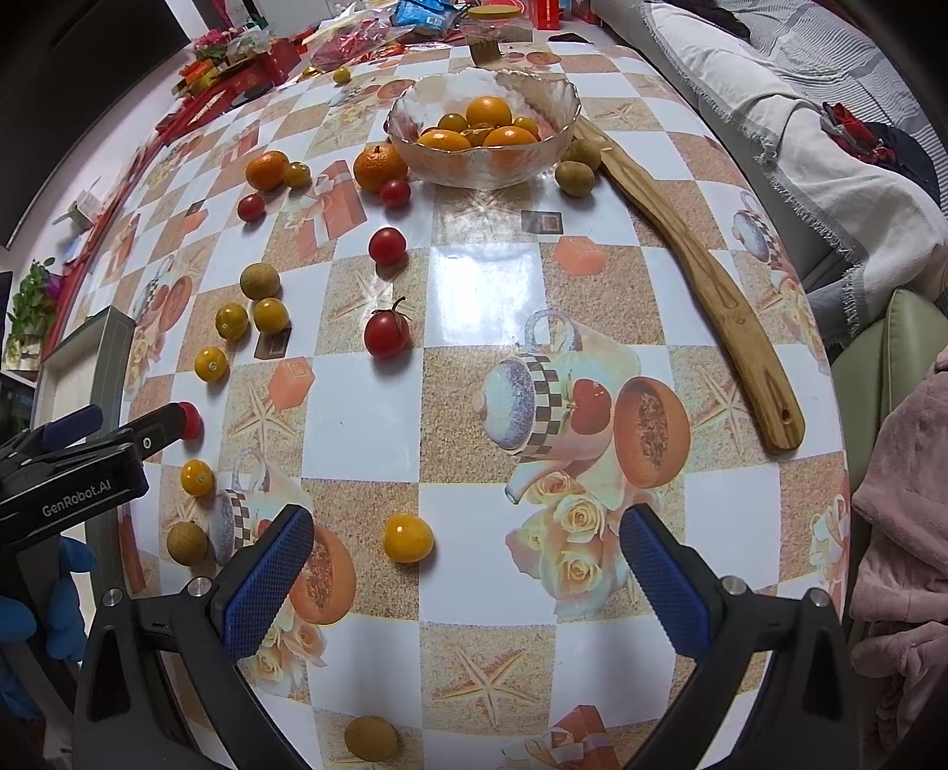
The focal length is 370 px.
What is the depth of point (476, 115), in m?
0.199
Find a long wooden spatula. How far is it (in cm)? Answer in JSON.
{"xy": [705, 278], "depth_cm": 16.3}
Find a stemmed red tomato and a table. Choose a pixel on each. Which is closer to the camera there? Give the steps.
Stemmed red tomato: at (387, 334), depth ≈ 16.8 cm
Table: at (484, 278), depth ≈ 18.9 cm
Compare the depths: 16.8 < 18.9
Closer to the camera: stemmed red tomato
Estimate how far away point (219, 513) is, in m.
0.172
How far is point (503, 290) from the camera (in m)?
0.186
